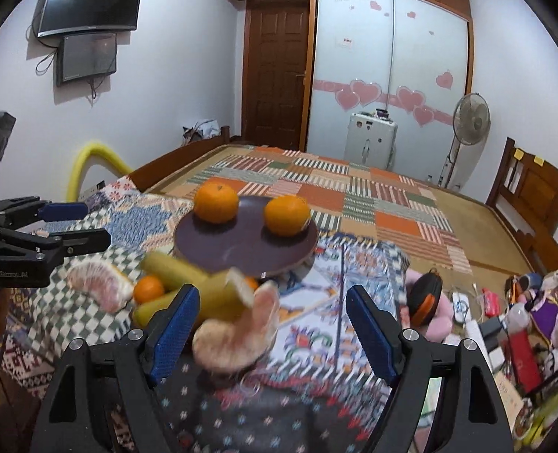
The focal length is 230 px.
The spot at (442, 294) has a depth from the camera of 42 cm.
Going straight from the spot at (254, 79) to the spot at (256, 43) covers 50 cm.
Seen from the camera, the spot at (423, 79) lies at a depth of 139 cm.
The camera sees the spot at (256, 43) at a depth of 209 cm.
